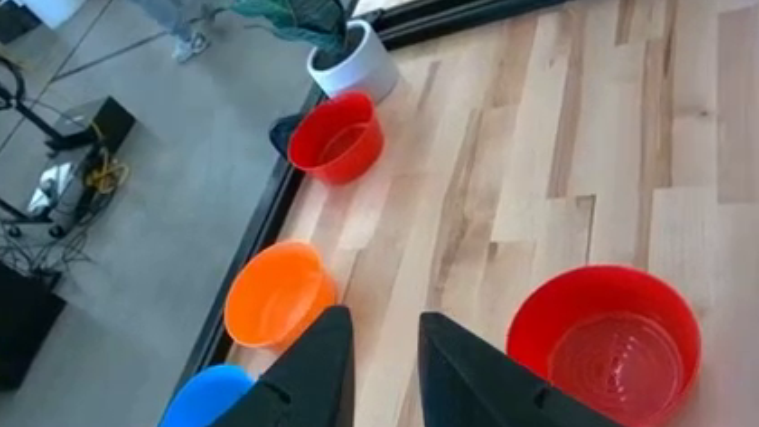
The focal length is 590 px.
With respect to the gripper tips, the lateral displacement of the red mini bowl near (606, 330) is 18.4 cm right.
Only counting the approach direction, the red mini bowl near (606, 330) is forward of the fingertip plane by 27.6 cm.
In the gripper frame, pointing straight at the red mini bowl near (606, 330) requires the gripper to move down.
